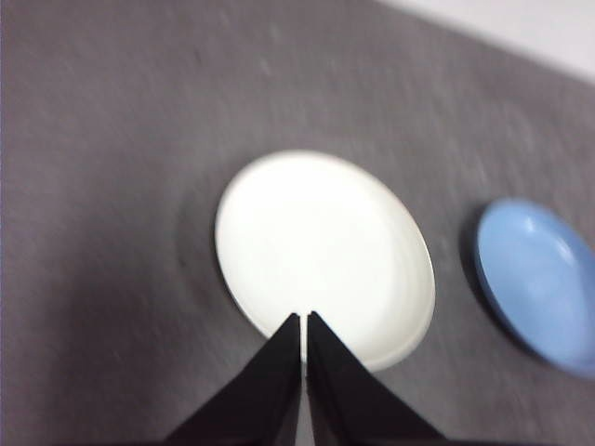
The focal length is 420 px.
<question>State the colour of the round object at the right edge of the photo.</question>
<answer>Blue</answer>
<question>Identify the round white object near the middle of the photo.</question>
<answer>It looks like a plain white plate or shallow dish.</answer>
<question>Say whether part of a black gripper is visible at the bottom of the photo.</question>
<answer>Yes, it is visible.</answer>
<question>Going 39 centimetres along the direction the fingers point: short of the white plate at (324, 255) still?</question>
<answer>No.</answer>
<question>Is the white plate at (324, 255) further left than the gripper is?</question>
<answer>No.</answer>
